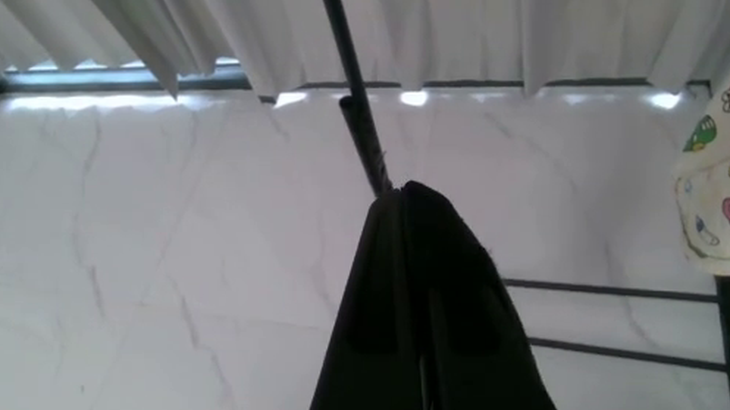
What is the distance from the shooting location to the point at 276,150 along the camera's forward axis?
1.669 meters

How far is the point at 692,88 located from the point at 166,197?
1729mm

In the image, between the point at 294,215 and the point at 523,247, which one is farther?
the point at 294,215

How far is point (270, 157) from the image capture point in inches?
65.08

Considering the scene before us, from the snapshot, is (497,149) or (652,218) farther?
(497,149)

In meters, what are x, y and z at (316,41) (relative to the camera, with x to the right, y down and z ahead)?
(-0.163, -0.555, 1.639)

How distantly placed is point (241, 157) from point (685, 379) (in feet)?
4.659

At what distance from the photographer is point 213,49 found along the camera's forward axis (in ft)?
5.818

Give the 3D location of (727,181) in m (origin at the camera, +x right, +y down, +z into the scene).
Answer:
(0.441, -0.028, 0.576)

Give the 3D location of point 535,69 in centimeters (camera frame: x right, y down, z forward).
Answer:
(53.7, -42.4, 150.7)

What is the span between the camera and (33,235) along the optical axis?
1.663m

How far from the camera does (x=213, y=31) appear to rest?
5.558 ft

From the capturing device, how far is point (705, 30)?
1302 millimetres

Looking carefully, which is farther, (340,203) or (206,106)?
(206,106)

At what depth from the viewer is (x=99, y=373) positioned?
1.319 m

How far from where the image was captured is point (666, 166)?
1.327 m

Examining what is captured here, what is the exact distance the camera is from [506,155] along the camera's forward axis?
147.9cm

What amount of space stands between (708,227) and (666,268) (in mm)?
672

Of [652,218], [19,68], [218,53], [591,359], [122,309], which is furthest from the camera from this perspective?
[19,68]

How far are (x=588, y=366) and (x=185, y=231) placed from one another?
1.227 metres

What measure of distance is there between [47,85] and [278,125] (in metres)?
1.143

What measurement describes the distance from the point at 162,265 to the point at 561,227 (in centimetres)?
120.1

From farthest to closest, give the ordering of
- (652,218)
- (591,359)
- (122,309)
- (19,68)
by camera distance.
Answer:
(19,68), (122,309), (652,218), (591,359)
